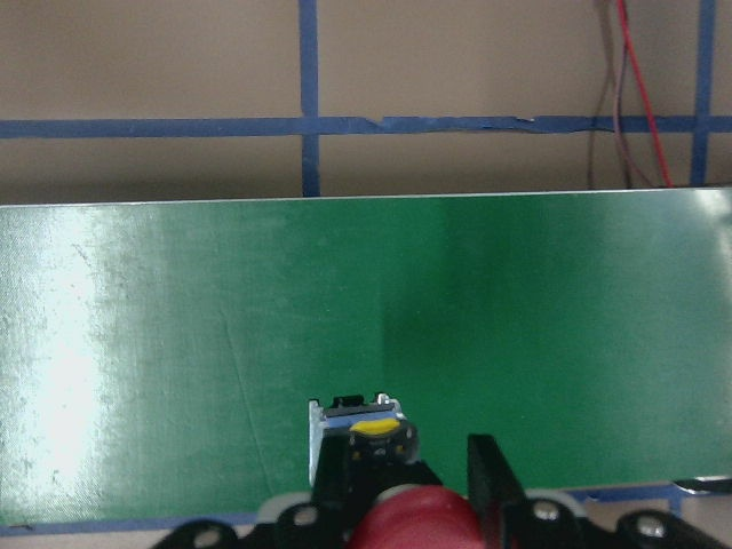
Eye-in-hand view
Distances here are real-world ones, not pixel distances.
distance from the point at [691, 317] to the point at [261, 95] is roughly twenty-six centimetres
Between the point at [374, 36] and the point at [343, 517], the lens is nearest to the point at [343, 517].
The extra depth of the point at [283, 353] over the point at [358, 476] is ten centimetres.
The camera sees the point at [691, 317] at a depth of twenty-six centimetres.
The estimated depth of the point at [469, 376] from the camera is twenty-six centimetres.
